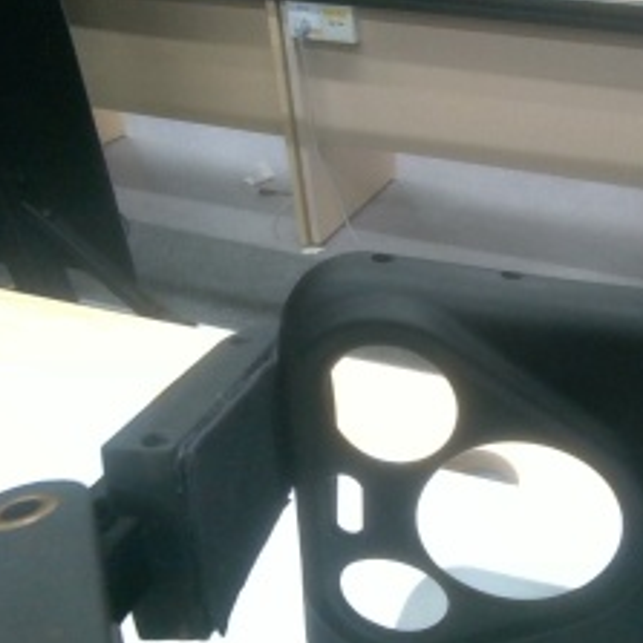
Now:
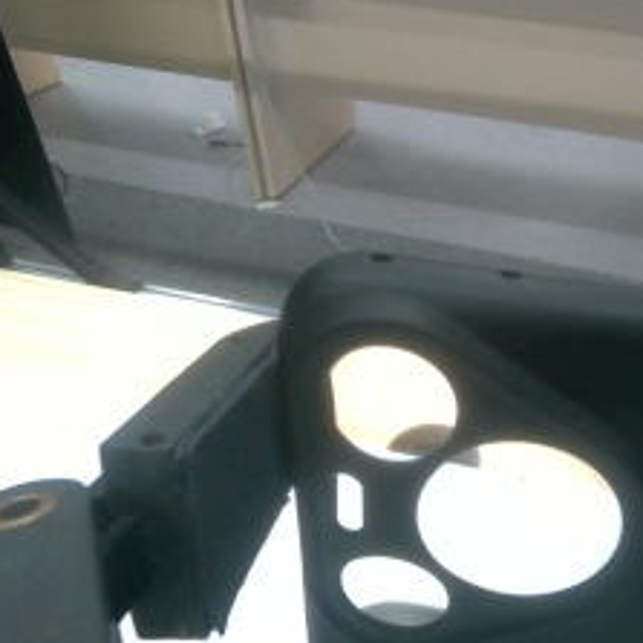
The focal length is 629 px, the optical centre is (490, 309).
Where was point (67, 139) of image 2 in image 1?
[130, 188]
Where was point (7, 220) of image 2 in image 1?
[78, 264]
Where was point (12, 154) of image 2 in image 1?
[88, 203]
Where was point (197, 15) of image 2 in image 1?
[255, 77]
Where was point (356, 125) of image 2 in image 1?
[395, 176]
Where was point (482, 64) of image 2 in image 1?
[517, 121]
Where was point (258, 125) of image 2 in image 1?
[306, 175]
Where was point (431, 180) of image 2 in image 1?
[466, 228]
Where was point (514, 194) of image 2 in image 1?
[546, 242]
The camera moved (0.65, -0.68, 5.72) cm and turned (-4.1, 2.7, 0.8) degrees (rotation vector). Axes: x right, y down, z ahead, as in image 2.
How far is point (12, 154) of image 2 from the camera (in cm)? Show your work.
Same point in image 1: (88, 203)
Lens distortion: small
Corrected for the turn = (88, 203) rotated by (4.1, -2.7, -0.8) degrees = (37, 158)
Shift in x = 37 − 12 = 25 px
Pixels from centre = 37 − 490 = -453 px
Depth = (focal length × move right − pixels from centre × move ahead) ÷ shift = (629 × 0.65 − (-453) × 5.72) ÷ 25 = (408.85 − (-2591.16)) ÷ 25 = 3000.01 ÷ 25 = 120.0 cm
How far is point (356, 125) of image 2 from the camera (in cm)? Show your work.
Same point in image 1: (395, 176)
Lens distortion: small
Corrected for the turn = (395, 176) rotated by (4.1, -2.7, -0.8) degrees = (360, 128)
Shift in x = 360 − 356 = 4 px, too small to triangulate
Depth ≈ 218.5 cm
